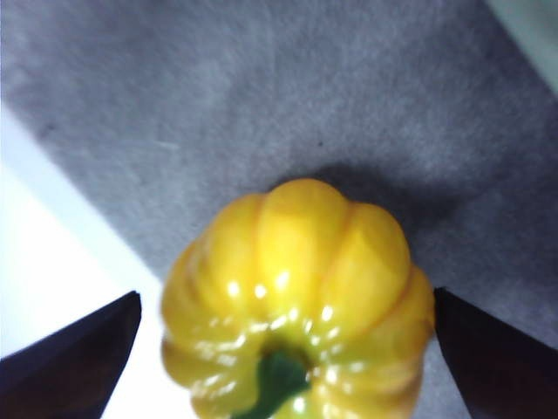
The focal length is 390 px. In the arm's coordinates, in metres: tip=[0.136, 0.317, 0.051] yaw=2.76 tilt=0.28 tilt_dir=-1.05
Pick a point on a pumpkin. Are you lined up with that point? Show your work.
Pumpkin: at (292, 289)
Where the gripper would land: (289, 302)
Error right in the picture ≈ 0.007 m
Error up in the picture ≈ 0.016 m
Picture right, in the arm's axes = (cos(yaw), sin(yaw)) = (cos(2.76), sin(2.76)) = (-0.928, 0.372)
Picture up, in the arm's axes = (-sin(yaw), cos(yaw)) = (-0.372, -0.928)
Move = error right · picture right + error up · picture up = 0.007 · (-0.928, 0.372) + 0.016 · (-0.372, -0.928) = (-0.012, -0.012) m
New position = tip + move = (0.136, 0.317) + (-0.012, -0.012) = (0.124, 0.305) m
Length of the move = √((-0.012)² + (-0.012)²) = 0.017 m
Lined up (within 0.02 m)? 0.017 < 0.02, so yes
